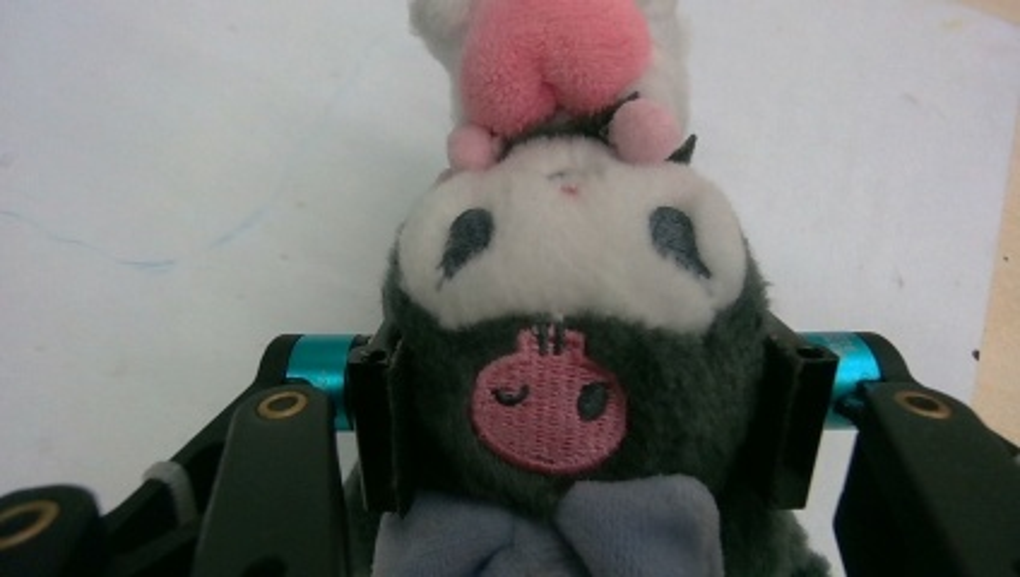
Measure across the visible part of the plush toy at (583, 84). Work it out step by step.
Real span ≈ 3.2 cm
Edges: (453, 84), (684, 84)
Span in pixels = 684 - 453 = 231 px
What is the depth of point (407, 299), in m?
0.06
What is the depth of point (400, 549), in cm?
6.3
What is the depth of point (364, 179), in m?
0.15
